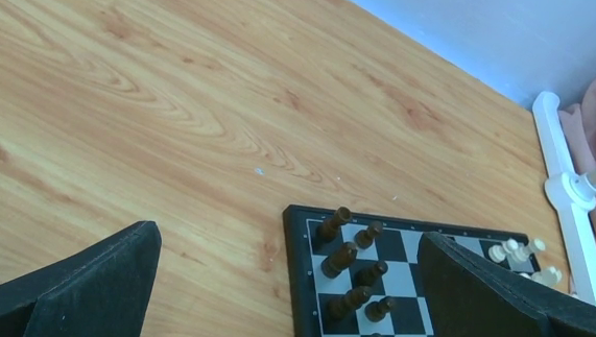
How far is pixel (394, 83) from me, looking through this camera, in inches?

~22.4 inches

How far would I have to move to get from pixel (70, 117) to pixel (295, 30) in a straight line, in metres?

~0.288 metres

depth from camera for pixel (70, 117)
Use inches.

~14.0 inches

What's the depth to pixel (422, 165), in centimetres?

~50.5 centimetres

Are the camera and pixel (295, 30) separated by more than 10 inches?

yes

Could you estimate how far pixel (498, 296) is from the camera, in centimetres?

~9.0 centimetres

